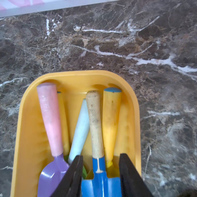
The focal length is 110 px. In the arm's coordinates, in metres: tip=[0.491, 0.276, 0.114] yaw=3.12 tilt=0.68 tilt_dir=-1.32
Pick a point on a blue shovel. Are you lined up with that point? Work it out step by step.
Blue shovel: pixel (98, 168)
Where the gripper would land if lowered straight down: (109, 145)
Gap right in the picture ≈ -0.013 m
Gap up in the picture ≈ -0.027 m
Picture right, in the arm's axes = (cos(yaw), sin(yaw)) = (cos(3.12), sin(3.12)) = (-1.000, 0.022)
Picture up, in the arm's axes = (-sin(yaw), cos(yaw)) = (-0.022, -1.000)
Move = gap right × picture right + gap up × picture up = -0.013 × (-1.000, 0.022) + (-0.027) × (-0.022, -1.000) = (0.014, 0.027) m
New position = tip + move = (0.491, 0.276) + (0.014, 0.027) = (0.505, 0.303) m
Distance to move = √(0.014² + 0.027²) = 0.030 m
Lined up (within 0.02 m)? 0.030 ≥ 0.02, so no
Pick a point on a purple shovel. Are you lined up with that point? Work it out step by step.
Purple shovel: pixel (51, 175)
Where the gripper would land if lowered straight down: (109, 145)
Gap right in the picture ≈ -0.092 m
Gap up in the picture ≈ -0.048 m
Picture right, in the arm's axes = (cos(yaw), sin(yaw)) = (cos(3.12), sin(3.12)) = (-1.000, 0.022)
Picture up, in the arm's axes = (-sin(yaw), cos(yaw)) = (-0.022, -1.000)
Move = gap right × picture right + gap up × picture up = -0.092 × (-1.000, 0.022) + (-0.048) × (-0.022, -1.000) = (0.093, 0.046) m
New position = tip + move = (0.491, 0.276) + (0.093, 0.046) = (0.584, 0.322) m
Distance to move = √(0.093² + 0.046²) = 0.104 m
Lined up (within 0.02 m)? 0.104 ≥ 0.02, so no
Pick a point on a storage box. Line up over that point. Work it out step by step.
Storage box: pixel (27, 122)
Where the gripper would land if lowered straight down: (109, 145)
Gap right in the picture ≈ -0.116 m
Gap up in the picture ≈ 0.030 m
Picture right, in the arm's axes = (cos(yaw), sin(yaw)) = (cos(3.12), sin(3.12)) = (-1.000, 0.022)
Picture up, in the arm's axes = (-sin(yaw), cos(yaw)) = (-0.022, -1.000)
Move = gap right × picture right + gap up × picture up = -0.116 × (-1.000, 0.022) + 0.030 × (-0.022, -1.000) = (0.115, -0.033) m
New position = tip + move = (0.491, 0.276) + (0.115, -0.033) = (0.606, 0.243) m
Distance to move = √(0.115² + (-0.033)²) = 0.120 m
Lined up before the move (within 0.02 m)? 0.120 ≥ 0.02, so no
